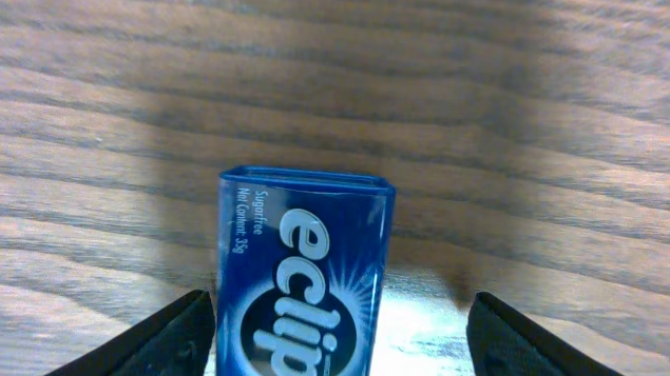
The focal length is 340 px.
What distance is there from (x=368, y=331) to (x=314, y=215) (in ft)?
0.097

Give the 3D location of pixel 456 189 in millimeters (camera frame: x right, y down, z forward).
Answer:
(33, 0, 94)

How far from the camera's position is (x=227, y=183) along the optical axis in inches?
2.87

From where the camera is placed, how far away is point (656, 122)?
0.296 feet

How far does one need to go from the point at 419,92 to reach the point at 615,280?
8.1cm

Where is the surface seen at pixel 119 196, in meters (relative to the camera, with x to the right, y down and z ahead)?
(-0.060, 0.002, 0.095)

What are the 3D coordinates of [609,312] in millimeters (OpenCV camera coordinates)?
(82, 37, 100)

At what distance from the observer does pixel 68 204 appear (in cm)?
9.5

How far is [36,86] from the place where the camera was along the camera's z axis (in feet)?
0.293

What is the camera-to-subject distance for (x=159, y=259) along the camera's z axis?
0.098 meters

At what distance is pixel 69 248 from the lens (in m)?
0.098

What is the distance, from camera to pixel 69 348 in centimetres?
10.3

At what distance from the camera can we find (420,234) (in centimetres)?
9.6

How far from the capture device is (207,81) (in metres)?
0.089

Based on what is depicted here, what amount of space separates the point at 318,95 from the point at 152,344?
0.067 m

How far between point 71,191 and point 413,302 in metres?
0.101

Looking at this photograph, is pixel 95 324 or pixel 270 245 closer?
pixel 270 245

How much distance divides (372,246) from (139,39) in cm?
7.8

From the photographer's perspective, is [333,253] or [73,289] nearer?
[333,253]

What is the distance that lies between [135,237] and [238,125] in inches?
1.73
